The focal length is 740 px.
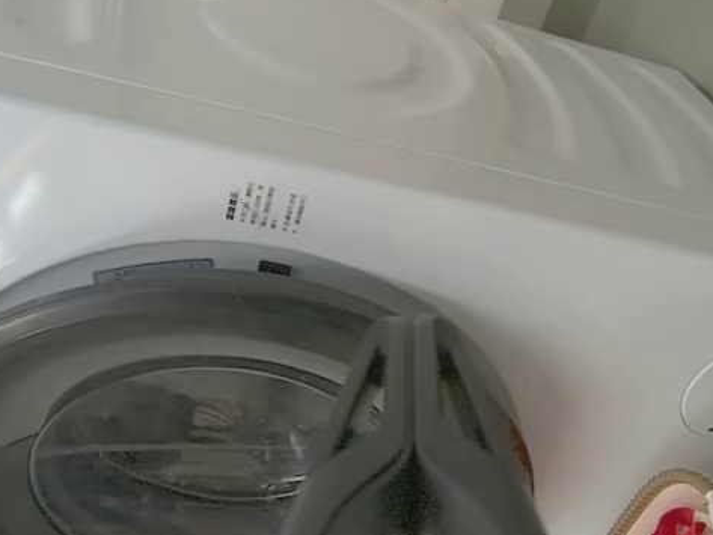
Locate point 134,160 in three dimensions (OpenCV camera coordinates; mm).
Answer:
(-125, -60, 427)

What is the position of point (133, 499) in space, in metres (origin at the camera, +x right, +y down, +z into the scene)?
(-0.191, 0.200, 0.640)

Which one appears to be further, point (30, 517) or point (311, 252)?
point (30, 517)

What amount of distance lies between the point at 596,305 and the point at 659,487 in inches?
6.37

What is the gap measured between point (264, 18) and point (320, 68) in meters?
0.095

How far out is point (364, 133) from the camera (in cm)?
48.0

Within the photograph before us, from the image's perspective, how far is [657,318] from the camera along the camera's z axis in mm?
495

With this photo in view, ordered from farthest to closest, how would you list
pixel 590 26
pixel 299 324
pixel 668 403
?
pixel 590 26
pixel 668 403
pixel 299 324

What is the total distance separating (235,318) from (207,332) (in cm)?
2.5

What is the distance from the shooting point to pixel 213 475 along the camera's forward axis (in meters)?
0.634

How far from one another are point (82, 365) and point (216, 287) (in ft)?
0.386

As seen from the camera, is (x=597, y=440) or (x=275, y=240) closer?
(x=275, y=240)

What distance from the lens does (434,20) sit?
751 millimetres

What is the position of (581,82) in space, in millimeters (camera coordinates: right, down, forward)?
(213, -175, 698)

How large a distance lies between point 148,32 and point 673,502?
51.2cm

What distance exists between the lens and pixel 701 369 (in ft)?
1.716

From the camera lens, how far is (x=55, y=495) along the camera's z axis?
0.588 metres

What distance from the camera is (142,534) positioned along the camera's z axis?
0.659 metres

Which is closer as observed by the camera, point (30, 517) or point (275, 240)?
point (275, 240)

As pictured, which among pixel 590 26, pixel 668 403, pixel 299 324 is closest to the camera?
pixel 299 324

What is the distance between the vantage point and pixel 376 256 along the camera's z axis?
0.463 metres

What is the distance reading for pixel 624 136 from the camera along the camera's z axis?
605mm

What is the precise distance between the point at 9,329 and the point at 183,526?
0.993 ft
